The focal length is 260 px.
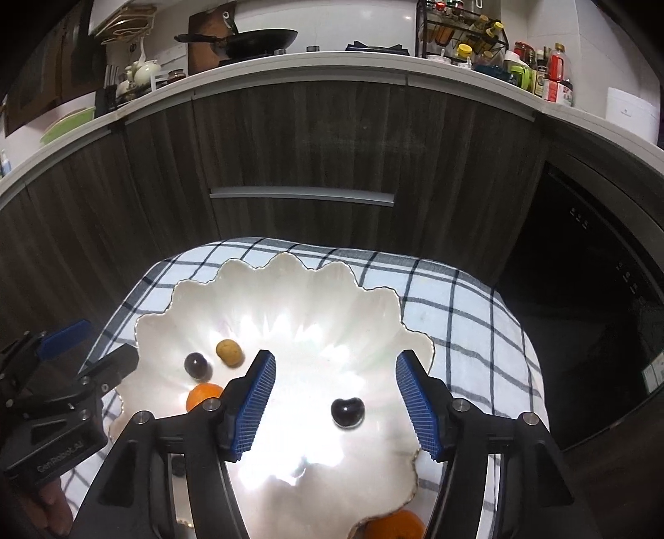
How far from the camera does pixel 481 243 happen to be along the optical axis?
0.71 meters

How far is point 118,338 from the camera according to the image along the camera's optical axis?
0.826 feet

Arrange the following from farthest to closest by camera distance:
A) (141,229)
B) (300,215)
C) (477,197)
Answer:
1. (141,229)
2. (300,215)
3. (477,197)

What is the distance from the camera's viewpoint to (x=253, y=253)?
384 mm

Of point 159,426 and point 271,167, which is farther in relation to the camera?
point 271,167

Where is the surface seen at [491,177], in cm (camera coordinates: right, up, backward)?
(42.3, 29.7, -55.8)

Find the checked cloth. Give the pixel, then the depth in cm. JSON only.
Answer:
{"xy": [457, 299], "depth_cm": 31.5}

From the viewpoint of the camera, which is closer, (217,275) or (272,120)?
(217,275)

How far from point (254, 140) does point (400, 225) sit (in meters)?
0.49

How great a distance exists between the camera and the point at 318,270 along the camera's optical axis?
0.27m

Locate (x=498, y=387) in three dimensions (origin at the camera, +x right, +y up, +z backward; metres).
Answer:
(0.176, -0.109, -0.221)

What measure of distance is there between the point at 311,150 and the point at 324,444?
0.65 meters

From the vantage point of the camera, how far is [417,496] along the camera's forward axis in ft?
0.51

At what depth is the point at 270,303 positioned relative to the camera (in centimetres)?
27.9

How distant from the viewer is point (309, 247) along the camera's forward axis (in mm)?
401

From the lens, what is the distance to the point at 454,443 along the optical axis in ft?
0.20

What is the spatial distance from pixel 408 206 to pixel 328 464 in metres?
0.66

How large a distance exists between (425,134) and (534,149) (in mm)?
321
